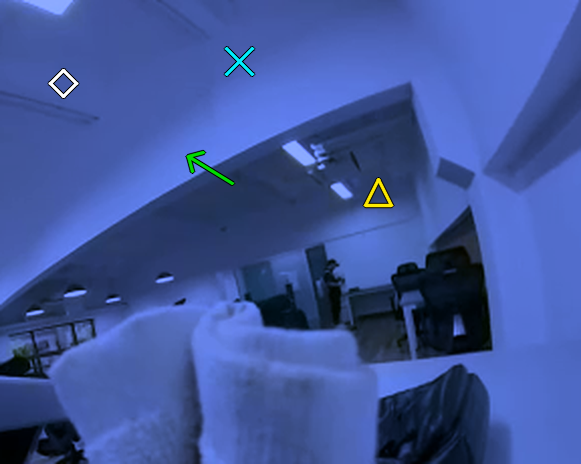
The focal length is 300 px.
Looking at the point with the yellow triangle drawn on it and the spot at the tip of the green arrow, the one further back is the point with the yellow triangle drawn on it.
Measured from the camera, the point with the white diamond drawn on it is 2.40 meters away.
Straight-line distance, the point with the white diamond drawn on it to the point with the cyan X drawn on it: 1.67 meters.
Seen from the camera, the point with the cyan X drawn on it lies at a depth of 2.38 meters.
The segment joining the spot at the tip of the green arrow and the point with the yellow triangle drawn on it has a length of 4.55 meters.
